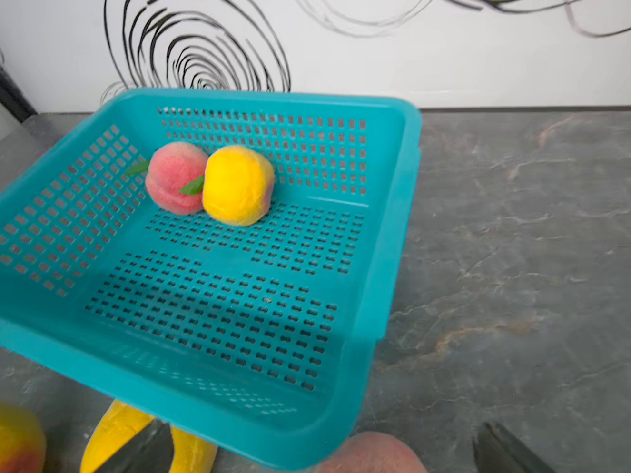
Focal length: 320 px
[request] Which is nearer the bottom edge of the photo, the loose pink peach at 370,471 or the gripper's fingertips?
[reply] The loose pink peach at 370,471.
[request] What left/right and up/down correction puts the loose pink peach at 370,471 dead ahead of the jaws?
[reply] Right by 18mm / down by 89mm.
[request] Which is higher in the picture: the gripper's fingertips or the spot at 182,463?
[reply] The gripper's fingertips.
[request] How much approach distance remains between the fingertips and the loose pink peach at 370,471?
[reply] 30mm.
